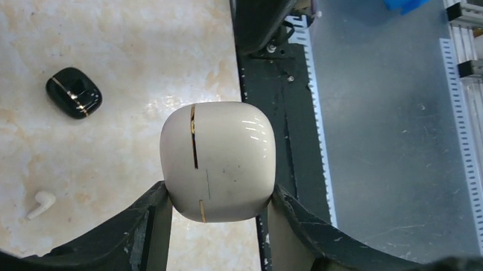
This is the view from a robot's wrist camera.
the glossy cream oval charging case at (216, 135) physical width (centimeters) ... 4
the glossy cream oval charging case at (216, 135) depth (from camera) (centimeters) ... 11
